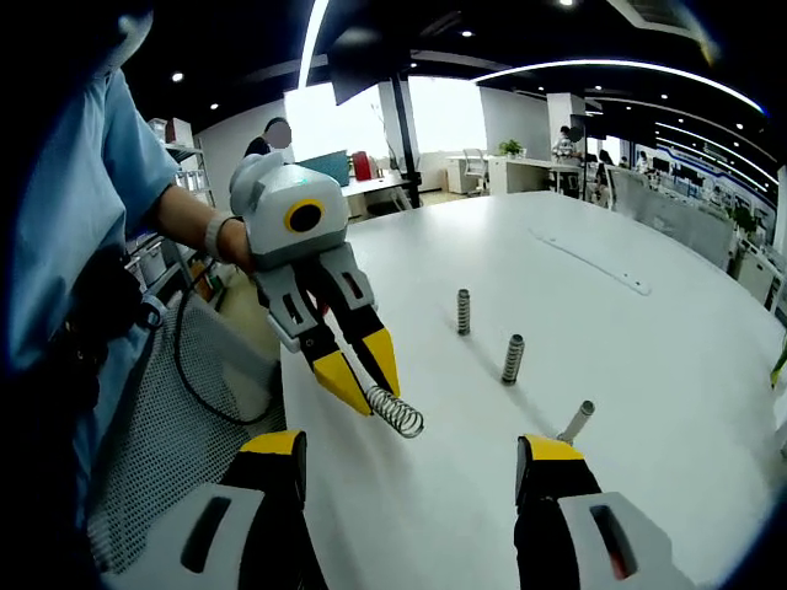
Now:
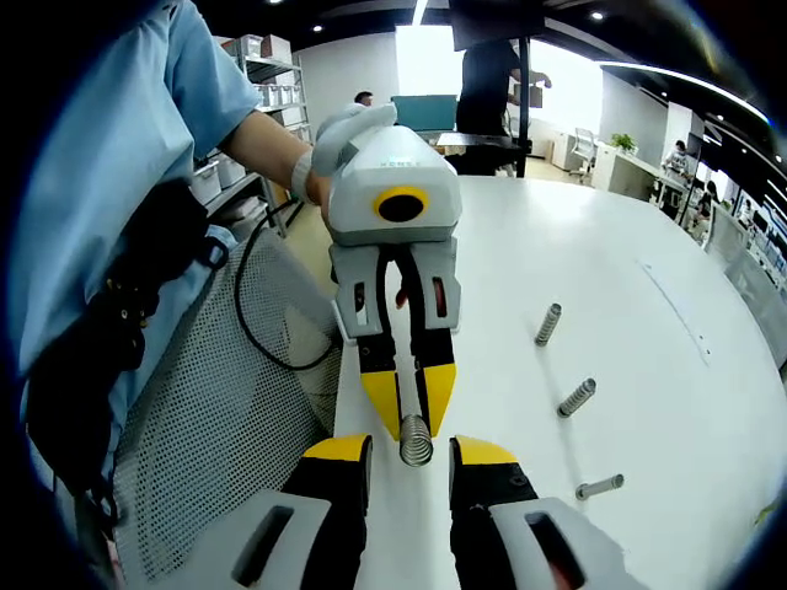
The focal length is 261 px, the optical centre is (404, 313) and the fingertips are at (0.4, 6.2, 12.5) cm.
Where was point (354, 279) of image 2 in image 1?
[281, 293]
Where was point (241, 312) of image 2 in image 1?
[183, 371]
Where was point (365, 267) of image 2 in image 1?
[287, 282]
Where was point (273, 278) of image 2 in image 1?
[208, 337]
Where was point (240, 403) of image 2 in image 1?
[197, 458]
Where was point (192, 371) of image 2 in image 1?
[147, 429]
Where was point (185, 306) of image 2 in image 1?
[131, 363]
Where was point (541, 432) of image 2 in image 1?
[493, 402]
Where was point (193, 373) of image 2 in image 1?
[148, 431]
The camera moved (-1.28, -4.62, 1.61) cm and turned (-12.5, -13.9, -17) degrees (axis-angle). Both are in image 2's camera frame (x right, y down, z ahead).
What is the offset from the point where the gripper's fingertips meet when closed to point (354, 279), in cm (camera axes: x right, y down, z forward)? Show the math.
Same point in image 1: (281, 293)
Lens distortion: too large to triangulate
Estimated depth ≈ 15.8 cm
Right of the camera = (x - centre x) · depth / focal length = (354 - 404) · 15.8 / 261 = -3.0 cm
Down from the camera = (y - centre y) · depth / focal length = (279 - 313) · 15.8 / 261 = -2.1 cm
Offset = (right, down, depth) - fingertips = (-3.0, -2.1, 15.8) - (0.4, 6.2, 12.5) = (-3.4, -8.3, 3.3) cm
Is that point where the fingertips would close? no
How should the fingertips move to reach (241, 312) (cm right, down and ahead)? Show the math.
Same point in image 1: (183, 371)
Lens distortion: significant, but it mostly cancels in the depth
Without the rotation = (183, 371) rotated by (12.5, 13.9, 17) degrees = (276, 261)
Shift in y = 261 - 312 = -51 px
Pixels from centre = 261 - 313 = -52 px
Depth = (focal length · move down - pixels from centre · move ahead) / shift = (261 · (-4.62) - (-52) · 1.61) / (-51) = (-1205.82 - (-83.72)) / (-51) = -1122.1 / (-51) = 22.0 cm
Right of the camera ≈ -16.0 cm
Down from the camera ≈ 0.0 cm
Offset = (right, down, depth) - fingertips = (-16.0, 0.0, 22.0) - (0.4, 6.2, 12.5) = (-16.4, -6.2, 9.5) cm
Is that point where the fingertips would close? no
